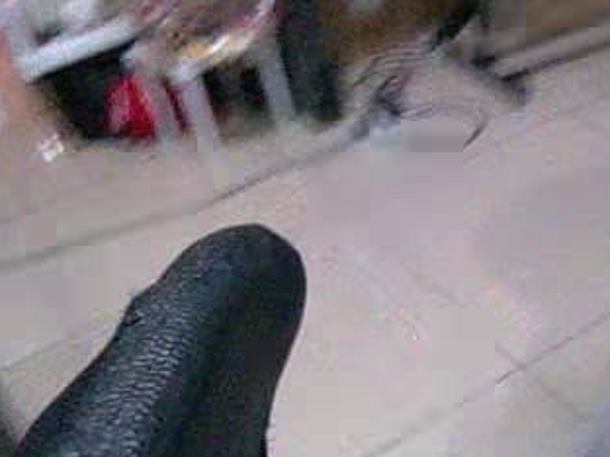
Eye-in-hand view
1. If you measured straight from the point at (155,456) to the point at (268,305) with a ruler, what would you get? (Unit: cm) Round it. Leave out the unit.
3
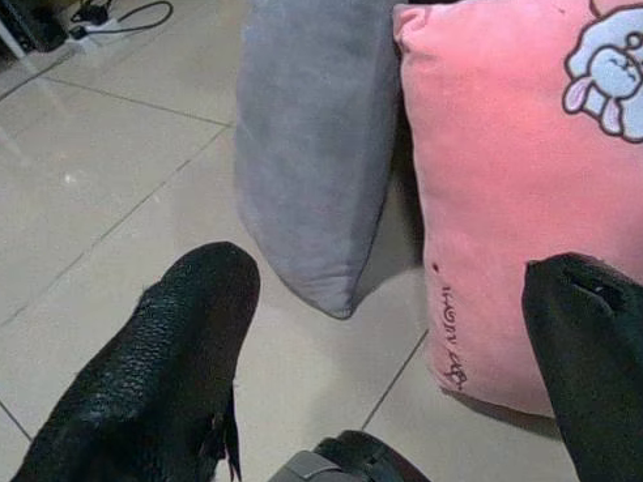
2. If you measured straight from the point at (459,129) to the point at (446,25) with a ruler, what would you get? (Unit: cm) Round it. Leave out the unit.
8
